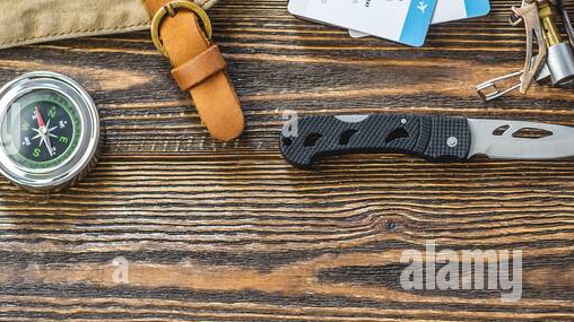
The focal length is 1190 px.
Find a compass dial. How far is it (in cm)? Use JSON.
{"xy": [41, 131], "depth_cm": 67.8}
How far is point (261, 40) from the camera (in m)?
0.695
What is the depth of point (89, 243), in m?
0.687
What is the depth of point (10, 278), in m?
0.686
